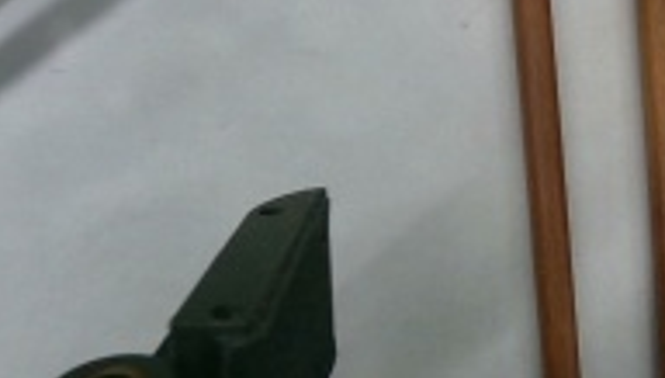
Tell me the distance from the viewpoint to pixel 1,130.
It's 14.4 cm away.

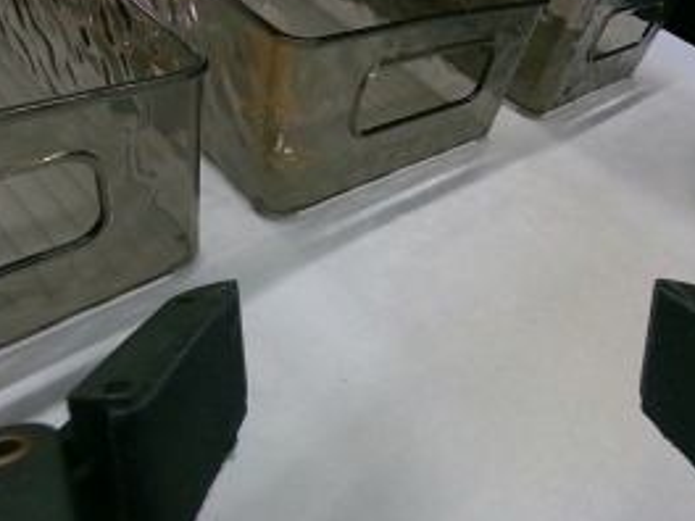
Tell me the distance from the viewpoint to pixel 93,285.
It's 18.1 cm away.

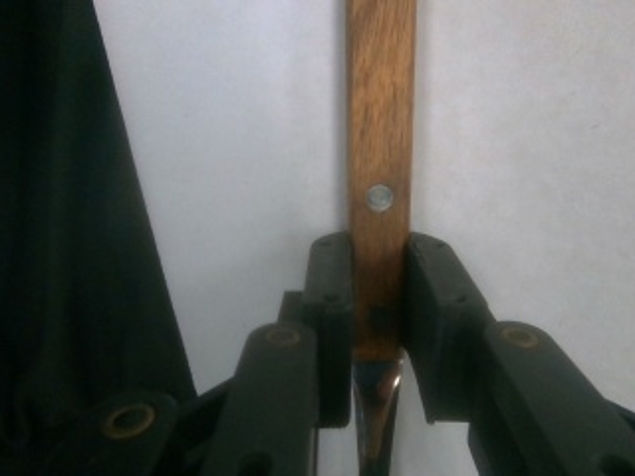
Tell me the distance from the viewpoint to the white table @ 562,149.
It's 10.6 cm away.

